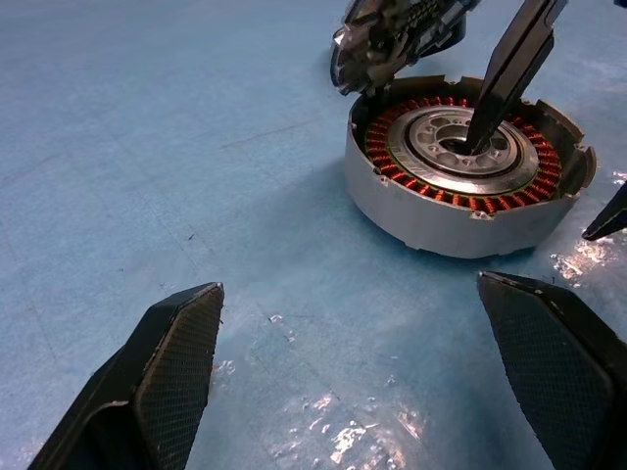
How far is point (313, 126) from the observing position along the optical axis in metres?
0.209

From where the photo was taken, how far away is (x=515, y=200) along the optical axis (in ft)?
0.440

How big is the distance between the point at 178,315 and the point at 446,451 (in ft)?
0.274

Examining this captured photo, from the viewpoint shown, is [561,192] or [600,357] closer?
[600,357]

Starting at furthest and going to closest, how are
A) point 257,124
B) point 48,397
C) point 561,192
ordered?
point 257,124 → point 561,192 → point 48,397

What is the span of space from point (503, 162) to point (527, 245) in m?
0.033

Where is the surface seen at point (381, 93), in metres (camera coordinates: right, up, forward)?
(0.030, 0.065, 0.172)

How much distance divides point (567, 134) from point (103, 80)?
259 mm

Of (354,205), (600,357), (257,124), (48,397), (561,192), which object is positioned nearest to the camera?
(600,357)

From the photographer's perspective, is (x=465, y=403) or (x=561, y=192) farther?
(x=561, y=192)

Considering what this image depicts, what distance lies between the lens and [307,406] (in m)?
0.114

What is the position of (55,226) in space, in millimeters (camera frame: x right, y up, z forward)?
(-107, 5, 157)

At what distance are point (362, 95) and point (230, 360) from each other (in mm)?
119

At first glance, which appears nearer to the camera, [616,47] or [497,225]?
[497,225]

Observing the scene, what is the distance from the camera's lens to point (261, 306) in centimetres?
13.4

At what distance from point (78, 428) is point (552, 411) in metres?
0.081

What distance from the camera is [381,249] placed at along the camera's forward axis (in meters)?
0.153

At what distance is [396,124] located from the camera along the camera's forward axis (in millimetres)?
163

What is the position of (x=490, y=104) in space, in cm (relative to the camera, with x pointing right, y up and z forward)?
(6.7, 5.1, 14.5)

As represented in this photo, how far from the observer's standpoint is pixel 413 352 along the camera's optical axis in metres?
0.126

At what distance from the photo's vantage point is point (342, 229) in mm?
159

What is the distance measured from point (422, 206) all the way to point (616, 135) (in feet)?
0.548

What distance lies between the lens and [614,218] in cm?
12.9
